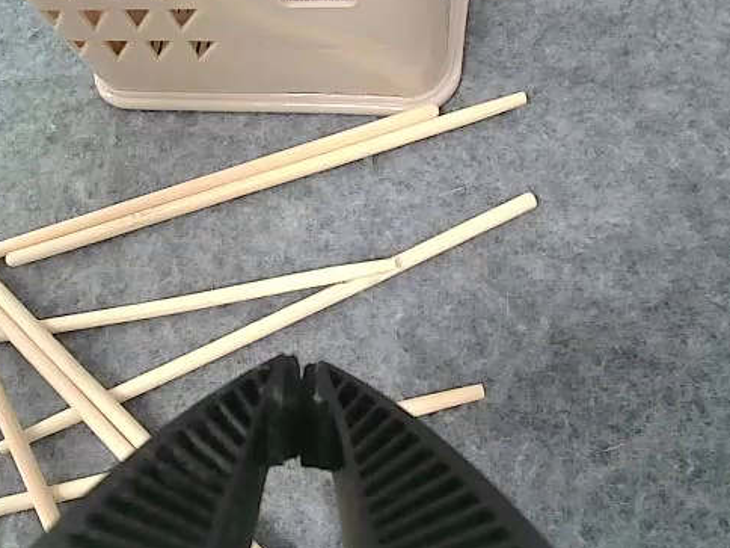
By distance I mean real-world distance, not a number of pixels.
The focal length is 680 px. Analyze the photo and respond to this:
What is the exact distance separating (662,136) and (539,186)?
0.044 metres

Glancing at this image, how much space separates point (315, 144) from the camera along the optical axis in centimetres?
24.2

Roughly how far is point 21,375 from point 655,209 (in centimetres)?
21.9

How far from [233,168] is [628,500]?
0.166 meters

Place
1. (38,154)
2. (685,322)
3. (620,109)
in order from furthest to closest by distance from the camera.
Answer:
(38,154), (620,109), (685,322)

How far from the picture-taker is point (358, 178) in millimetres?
240

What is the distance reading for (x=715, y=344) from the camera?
0.202 meters

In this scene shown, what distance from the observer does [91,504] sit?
8.9 centimetres

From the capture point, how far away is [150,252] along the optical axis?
24.3 cm

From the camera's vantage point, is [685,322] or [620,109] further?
[620,109]

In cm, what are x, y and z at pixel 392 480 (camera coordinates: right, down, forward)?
(0.4, 3.0, 9.9)

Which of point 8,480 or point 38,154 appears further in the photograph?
point 38,154

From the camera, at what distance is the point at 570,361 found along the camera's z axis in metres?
0.207

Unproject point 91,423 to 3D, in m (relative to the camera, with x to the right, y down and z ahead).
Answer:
(-0.088, 0.048, 0.219)

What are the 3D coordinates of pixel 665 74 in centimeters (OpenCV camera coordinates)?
(10.3, -6.8, 23.5)

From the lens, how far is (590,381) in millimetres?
204

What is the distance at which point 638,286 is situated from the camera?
211 millimetres

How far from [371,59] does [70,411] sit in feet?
0.502

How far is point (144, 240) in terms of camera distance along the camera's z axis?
24.5 centimetres

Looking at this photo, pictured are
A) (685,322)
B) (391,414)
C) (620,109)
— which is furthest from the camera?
(620,109)

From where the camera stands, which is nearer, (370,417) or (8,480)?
(370,417)

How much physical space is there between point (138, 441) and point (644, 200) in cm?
17.9

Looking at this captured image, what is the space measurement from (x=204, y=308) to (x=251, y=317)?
17mm
